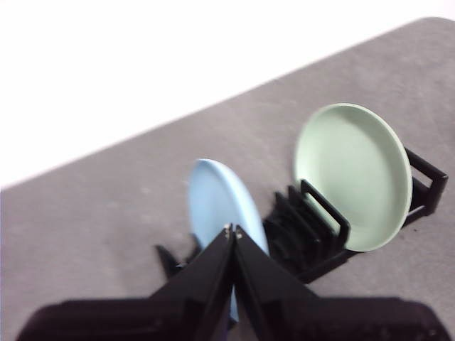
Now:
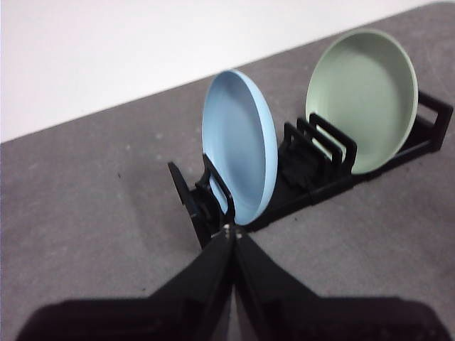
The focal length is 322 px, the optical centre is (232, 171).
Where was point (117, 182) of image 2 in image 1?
[105, 252]
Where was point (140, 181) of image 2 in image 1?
[128, 250]
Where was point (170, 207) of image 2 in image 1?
[161, 284]
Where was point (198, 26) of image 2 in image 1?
[182, 65]
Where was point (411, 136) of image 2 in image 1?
hidden
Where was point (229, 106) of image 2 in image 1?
[216, 188]
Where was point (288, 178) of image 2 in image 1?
[281, 250]
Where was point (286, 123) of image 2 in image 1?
[275, 190]
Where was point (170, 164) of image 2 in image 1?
[157, 246]
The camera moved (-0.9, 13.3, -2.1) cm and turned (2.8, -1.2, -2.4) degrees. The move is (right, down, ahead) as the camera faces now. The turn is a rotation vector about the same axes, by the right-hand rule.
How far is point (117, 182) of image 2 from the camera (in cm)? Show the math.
Same point in image 1: (105, 252)
Lens distortion: small
Corrected for the turn = (105, 252) rotated by (-2.8, 1.2, 2.4) degrees = (108, 263)
Shift in y = 263 - 182 = 81 px
Pixels from centre = 263 - 171 = 92 px
Depth = (focal length · move down - pixels from centre · move ahead) / shift = (322 · 13.3 - 92 · (-2.1)) / 81 = (4282.6 - (-193.2)) / 81 = 4475.8 / 81 = 55.3 cm
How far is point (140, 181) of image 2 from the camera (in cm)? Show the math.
Same point in image 1: (128, 250)
Lens distortion: small
Corrected for the turn = (128, 250) rotated by (-2.8, 1.2, 2.4) degrees = (131, 262)
Shift in y = 262 - 181 = 81 px
Pixels from centre = 262 - 171 = 91 px
Depth = (focal length · move down - pixels from centre · move ahead) / shift = (322 · 13.3 - 91 · (-2.1)) / 81 = (4282.6 - (-191.1)) / 81 = 4473.7 / 81 = 55.2 cm
